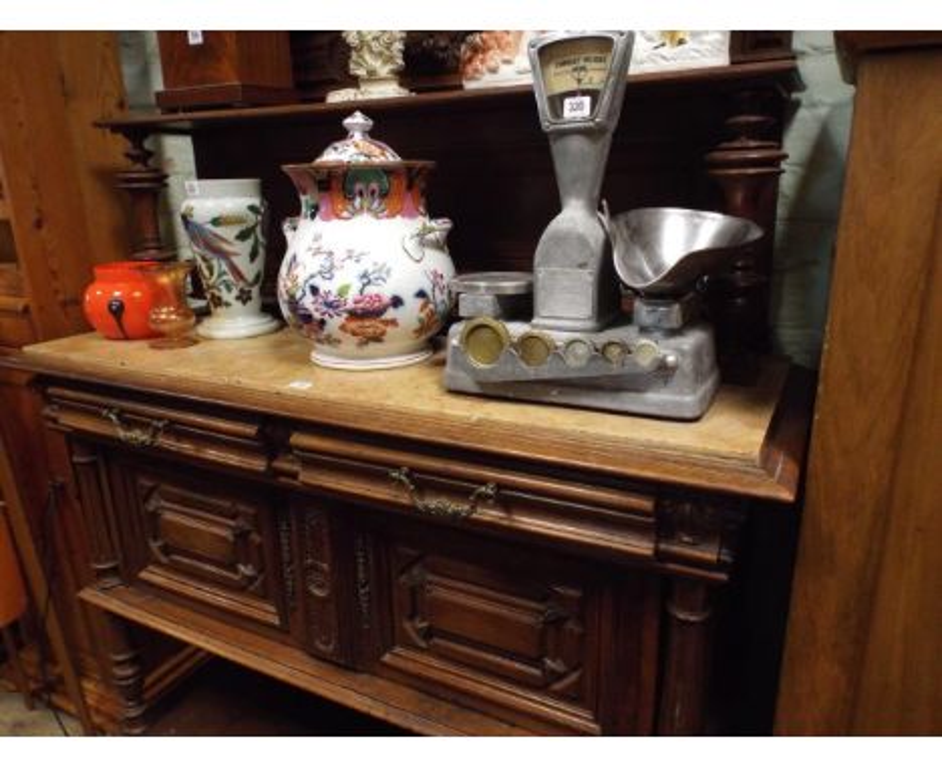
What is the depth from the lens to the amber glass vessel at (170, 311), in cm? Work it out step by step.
Edges: (167, 262), (174, 348)
Real size across the line of sight ≈ 15.0 cm
Apparent size = √((174 - 167)² + (348 - 262)²) = 86 px
Focal length ≈ 700 px
Depth = focal length × real size / apparent size = 700 × 15.0 / 86 = 122.1 cm
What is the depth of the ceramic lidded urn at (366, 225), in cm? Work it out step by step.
Edges: (359, 110), (359, 369)
Real size across the line of sight ≈ 35.4 cm
Apparent size = 369 - 110 = 259 px
Depth = focal length × real size / apparent size = 700 × 35.4 / 259 = 95.7 cm
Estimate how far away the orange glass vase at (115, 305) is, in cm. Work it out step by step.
Edges: (119, 261), (119, 340)
Real size across the line of sight ≈ 13.6 cm
Apparent size = 340 - 261 = 79 px
Depth = focal length × real size / apparent size = 700 × 13.6 / 79 = 120.5 cm
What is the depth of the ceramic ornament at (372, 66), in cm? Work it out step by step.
Edges: (327, 93), (409, 93)
Real size across the line of sight ≈ 13.2 cm
Apparent size = 409 - 327 = 82 px
Depth = focal length × real size / apparent size = 700 × 13.2 / 82 = 112.7 cm
